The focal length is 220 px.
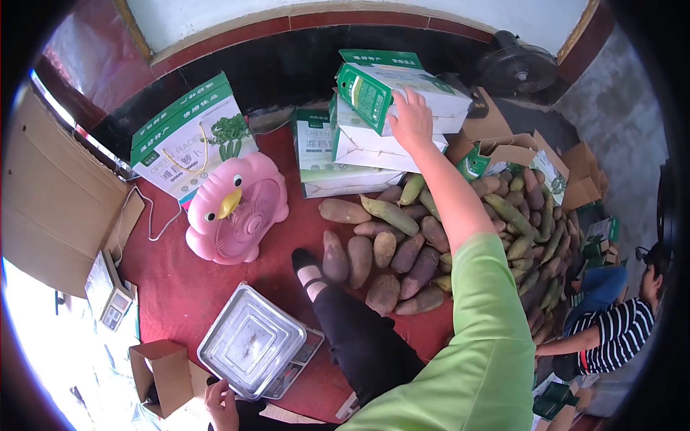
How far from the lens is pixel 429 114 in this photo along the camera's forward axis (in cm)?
38.2

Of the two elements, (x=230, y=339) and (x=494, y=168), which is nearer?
(x=230, y=339)

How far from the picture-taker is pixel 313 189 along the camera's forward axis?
72.5 cm

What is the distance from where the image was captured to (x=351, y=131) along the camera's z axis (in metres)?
0.582

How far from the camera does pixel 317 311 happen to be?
532 millimetres

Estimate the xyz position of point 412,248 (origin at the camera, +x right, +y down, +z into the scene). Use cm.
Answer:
(23.6, 11.1, 68.1)

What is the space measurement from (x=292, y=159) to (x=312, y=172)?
0.206 metres

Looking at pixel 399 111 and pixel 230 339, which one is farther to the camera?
pixel 230 339

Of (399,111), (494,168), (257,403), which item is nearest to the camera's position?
(399,111)

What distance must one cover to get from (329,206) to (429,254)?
14.55 inches

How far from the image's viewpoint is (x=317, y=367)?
0.620 meters

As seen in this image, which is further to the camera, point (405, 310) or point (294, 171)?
point (294, 171)

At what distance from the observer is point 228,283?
68.9 centimetres

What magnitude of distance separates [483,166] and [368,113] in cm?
45.0

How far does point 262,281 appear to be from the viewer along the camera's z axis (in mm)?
703

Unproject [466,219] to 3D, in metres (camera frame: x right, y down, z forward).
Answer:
(0.180, 0.008, 0.275)

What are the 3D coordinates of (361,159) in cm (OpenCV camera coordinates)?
(7.1, -16.9, 66.7)

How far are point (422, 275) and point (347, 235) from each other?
0.289 metres

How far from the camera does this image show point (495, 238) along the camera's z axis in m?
0.232

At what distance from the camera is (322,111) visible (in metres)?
0.894

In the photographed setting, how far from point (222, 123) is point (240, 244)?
0.354 m

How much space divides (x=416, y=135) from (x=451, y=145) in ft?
1.925

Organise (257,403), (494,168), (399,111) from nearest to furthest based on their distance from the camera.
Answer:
(399,111), (257,403), (494,168)
